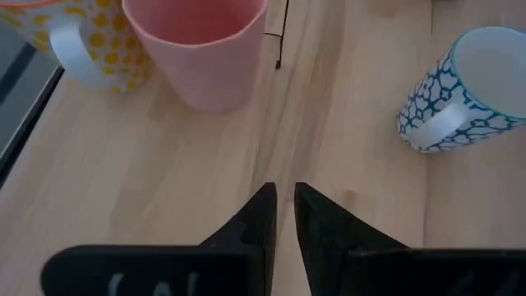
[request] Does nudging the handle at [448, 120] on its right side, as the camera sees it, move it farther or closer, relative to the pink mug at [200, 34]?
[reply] closer
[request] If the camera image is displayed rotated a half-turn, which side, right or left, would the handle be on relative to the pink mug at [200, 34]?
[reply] left
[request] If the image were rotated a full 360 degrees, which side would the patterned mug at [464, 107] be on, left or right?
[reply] right
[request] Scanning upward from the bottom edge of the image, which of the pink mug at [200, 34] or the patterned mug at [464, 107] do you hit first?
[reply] the patterned mug
